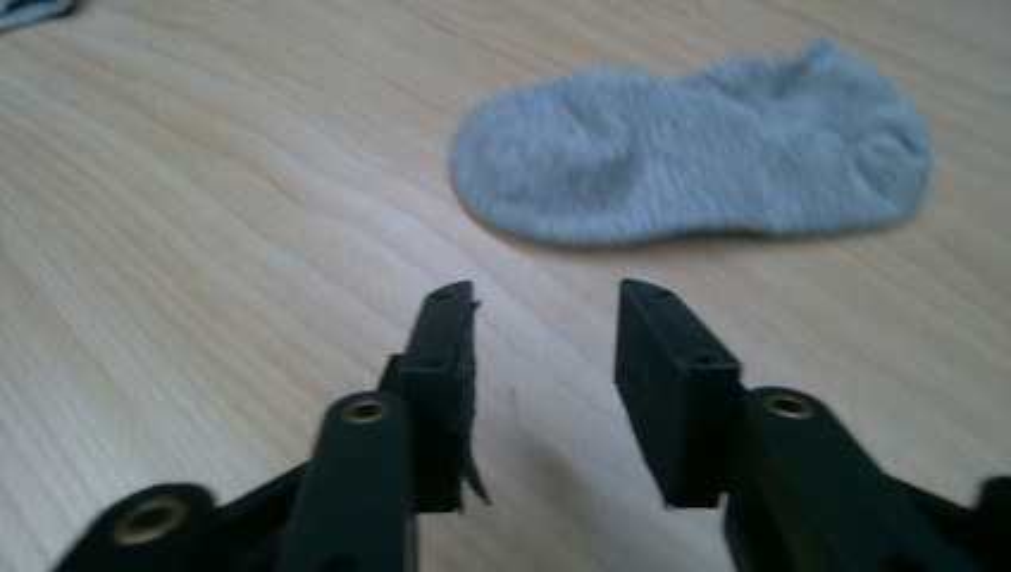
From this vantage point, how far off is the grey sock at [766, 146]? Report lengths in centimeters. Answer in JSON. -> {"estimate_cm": 18.3}
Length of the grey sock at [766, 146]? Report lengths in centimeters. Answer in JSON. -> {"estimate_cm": 17.7}
